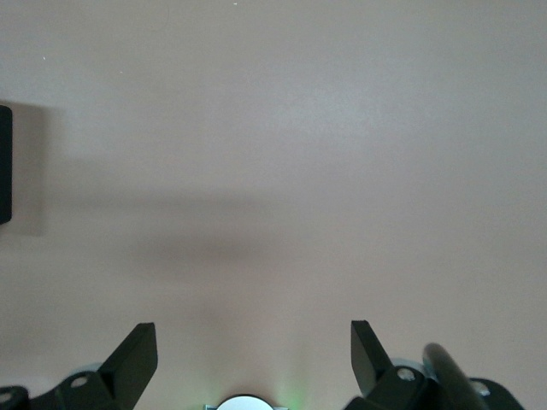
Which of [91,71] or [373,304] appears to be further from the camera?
[373,304]

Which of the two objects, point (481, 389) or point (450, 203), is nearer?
point (481, 389)

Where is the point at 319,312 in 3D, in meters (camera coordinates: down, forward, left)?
(0.222, 0.693, -0.091)

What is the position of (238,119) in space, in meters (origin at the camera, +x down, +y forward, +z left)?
(-0.165, 0.627, 0.071)

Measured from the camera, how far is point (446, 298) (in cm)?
68.8

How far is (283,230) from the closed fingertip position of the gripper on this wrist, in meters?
0.500

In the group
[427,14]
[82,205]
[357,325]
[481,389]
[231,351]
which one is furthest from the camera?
[231,351]

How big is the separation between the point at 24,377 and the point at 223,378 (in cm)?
43.5

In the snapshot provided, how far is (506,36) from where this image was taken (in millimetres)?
602

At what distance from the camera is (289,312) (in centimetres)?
69.3

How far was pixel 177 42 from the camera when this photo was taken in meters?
0.603

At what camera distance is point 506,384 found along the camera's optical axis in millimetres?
723

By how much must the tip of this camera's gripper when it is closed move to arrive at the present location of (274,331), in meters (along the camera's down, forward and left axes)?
(0.207, 0.537, -0.009)

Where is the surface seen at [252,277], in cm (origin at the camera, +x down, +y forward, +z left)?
(14.6, 68.0, 4.7)

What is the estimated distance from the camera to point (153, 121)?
2.056ft

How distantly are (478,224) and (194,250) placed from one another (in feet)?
1.888

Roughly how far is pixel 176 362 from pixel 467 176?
71.6cm

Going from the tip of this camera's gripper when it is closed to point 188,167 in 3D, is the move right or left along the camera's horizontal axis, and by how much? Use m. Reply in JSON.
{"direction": "left", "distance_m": 0.158}

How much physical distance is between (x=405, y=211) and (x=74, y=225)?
66.4cm

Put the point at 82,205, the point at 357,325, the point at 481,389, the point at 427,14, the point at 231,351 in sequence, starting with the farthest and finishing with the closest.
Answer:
the point at 231,351
the point at 82,205
the point at 427,14
the point at 357,325
the point at 481,389

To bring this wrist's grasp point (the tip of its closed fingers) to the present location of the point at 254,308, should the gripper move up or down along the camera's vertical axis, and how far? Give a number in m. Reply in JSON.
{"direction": "down", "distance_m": 0.155}

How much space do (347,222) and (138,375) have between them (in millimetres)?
568

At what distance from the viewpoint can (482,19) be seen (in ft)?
1.960

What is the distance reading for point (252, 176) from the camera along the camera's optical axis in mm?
645

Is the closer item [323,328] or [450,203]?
[450,203]

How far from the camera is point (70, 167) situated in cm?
64.1

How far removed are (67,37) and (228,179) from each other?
1.282 ft
